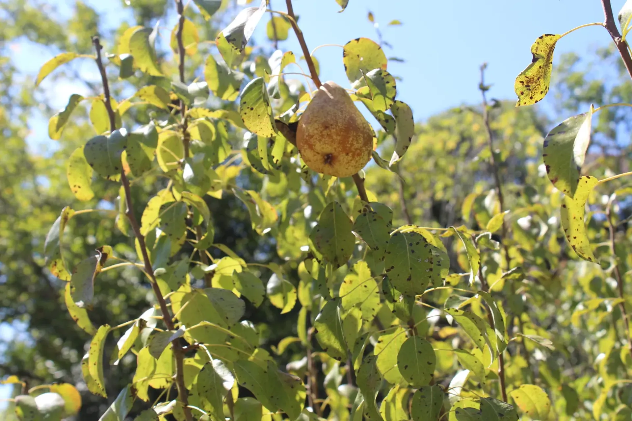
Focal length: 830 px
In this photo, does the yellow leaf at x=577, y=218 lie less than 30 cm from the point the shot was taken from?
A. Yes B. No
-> B.
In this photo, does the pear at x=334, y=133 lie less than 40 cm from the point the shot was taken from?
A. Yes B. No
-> B.
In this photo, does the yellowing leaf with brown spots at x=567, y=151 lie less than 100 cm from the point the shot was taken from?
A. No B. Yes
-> B.
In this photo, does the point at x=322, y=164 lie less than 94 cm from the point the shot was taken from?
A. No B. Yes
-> B.
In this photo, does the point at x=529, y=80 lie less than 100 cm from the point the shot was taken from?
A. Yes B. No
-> A.
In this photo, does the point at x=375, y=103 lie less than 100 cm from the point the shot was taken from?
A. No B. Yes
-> B.
